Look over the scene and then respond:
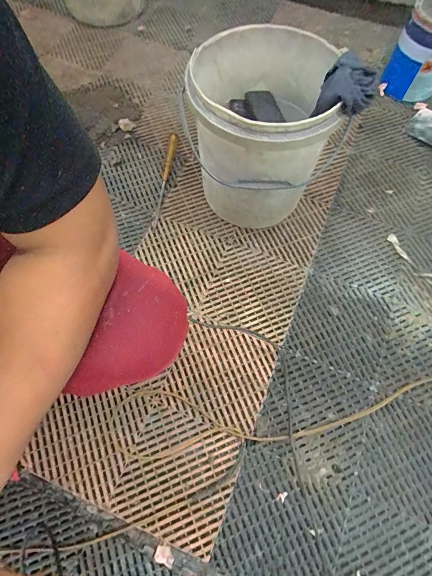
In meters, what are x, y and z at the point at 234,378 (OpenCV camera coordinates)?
(0.038, 0.186, 0.665)

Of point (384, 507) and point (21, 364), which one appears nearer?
point (21, 364)

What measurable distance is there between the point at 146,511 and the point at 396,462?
47.1 centimetres

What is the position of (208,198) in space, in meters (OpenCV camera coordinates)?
(-0.017, -0.218, 0.785)

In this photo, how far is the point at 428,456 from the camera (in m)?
0.613

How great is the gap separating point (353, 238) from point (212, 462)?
1.933 feet

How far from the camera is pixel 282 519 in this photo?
1.869 feet

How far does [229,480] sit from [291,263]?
1.553 feet

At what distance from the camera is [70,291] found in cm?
26.8

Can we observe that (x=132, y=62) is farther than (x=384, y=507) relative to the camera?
Yes

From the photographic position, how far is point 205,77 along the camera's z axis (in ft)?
2.063

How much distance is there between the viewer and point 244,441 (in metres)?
0.616

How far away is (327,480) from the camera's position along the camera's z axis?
0.588 meters

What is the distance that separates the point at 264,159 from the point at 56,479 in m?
0.688

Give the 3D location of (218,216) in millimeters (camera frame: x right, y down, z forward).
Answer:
(7, -178, 797)

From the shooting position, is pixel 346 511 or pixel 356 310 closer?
pixel 346 511

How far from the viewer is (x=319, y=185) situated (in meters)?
0.831

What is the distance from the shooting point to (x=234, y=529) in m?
0.561

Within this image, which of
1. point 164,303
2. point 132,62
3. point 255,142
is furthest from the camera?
point 132,62

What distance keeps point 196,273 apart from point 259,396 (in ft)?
0.996

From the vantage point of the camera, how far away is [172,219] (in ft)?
2.619

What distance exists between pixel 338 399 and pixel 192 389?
0.297 m

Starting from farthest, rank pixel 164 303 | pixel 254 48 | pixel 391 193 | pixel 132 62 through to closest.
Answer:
pixel 132 62 → pixel 391 193 → pixel 254 48 → pixel 164 303
